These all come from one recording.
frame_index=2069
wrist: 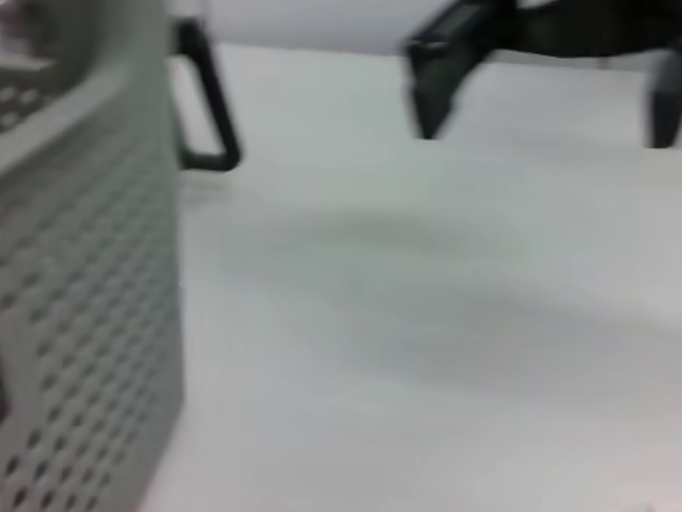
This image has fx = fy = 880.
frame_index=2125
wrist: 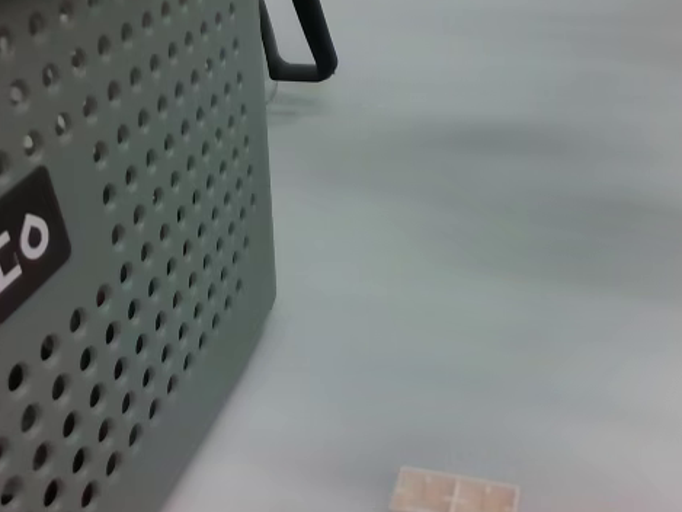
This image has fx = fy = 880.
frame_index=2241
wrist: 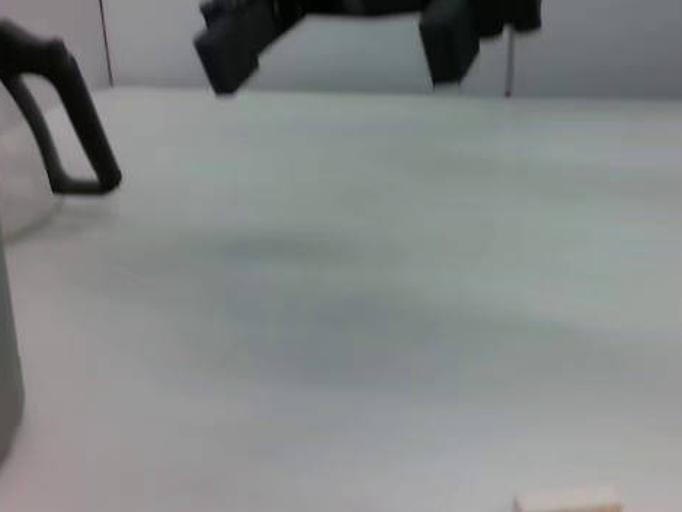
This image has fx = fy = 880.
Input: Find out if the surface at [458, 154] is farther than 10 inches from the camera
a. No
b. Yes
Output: b. Yes
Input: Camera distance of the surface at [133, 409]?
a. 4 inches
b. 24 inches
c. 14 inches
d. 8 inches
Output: c. 14 inches
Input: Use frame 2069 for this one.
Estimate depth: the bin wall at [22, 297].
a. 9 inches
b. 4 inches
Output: a. 9 inches
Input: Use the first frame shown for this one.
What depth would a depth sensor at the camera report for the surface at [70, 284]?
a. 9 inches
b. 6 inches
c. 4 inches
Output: a. 9 inches
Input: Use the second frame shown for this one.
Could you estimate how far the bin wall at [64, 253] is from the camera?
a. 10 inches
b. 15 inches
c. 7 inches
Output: c. 7 inches
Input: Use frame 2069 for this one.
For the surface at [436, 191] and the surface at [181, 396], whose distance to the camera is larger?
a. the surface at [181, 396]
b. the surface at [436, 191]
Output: b. the surface at [436, 191]
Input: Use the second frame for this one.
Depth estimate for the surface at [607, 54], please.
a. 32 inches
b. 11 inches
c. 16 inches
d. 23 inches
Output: d. 23 inches
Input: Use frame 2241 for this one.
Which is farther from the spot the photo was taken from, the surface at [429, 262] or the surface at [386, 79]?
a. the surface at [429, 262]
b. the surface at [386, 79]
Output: b. the surface at [386, 79]
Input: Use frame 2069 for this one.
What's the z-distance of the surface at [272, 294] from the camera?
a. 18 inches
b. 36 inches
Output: a. 18 inches
